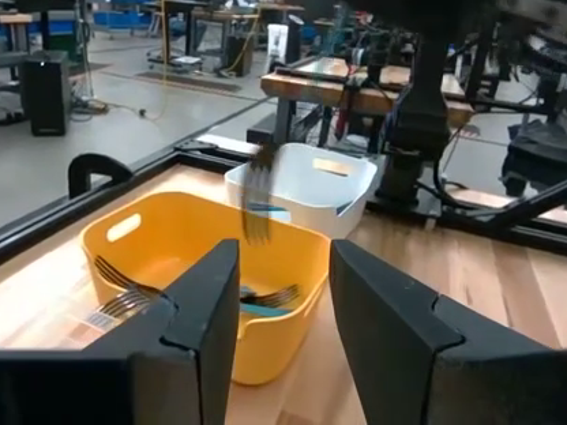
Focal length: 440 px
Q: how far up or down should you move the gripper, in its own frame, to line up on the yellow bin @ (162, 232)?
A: Go 156 mm down.
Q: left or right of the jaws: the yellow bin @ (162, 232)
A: Left for the yellow bin.
